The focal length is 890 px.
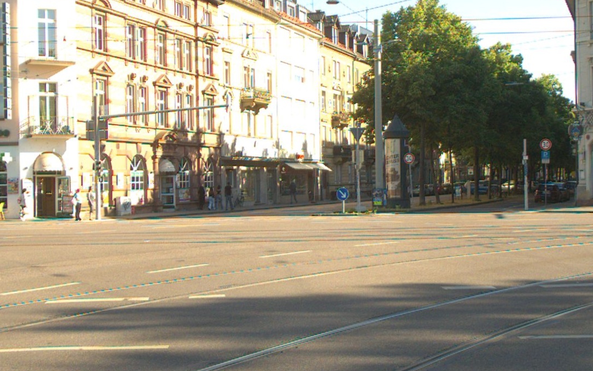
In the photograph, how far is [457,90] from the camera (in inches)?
2235

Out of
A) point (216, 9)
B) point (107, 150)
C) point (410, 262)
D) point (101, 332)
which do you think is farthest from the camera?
point (216, 9)

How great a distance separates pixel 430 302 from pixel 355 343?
2.68 m

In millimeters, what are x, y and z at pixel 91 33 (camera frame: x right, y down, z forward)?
(-11588, -8188, 50047)

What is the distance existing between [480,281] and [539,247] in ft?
19.5

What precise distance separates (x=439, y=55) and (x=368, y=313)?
4976 cm

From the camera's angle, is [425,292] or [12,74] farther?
[12,74]

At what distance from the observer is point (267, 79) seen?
74.0 meters

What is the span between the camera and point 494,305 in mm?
10133

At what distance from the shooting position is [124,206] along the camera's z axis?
52.2 meters

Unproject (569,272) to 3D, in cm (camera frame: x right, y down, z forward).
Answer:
(402, 123, 1311)

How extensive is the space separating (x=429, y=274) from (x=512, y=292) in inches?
82.9

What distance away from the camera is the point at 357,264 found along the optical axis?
1516 cm

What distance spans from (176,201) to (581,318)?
166ft

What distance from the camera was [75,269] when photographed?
598 inches

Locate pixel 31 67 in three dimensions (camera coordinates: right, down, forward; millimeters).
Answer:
(-14086, -5980, 46985)

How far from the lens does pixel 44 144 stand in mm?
47347

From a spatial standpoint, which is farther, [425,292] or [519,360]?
[425,292]

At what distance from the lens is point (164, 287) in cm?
1247

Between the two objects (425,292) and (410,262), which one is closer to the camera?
(425,292)

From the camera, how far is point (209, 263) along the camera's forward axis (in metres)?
15.9

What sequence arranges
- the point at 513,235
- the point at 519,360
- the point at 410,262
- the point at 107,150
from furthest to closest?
the point at 107,150
the point at 513,235
the point at 410,262
the point at 519,360

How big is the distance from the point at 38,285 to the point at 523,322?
7464 mm
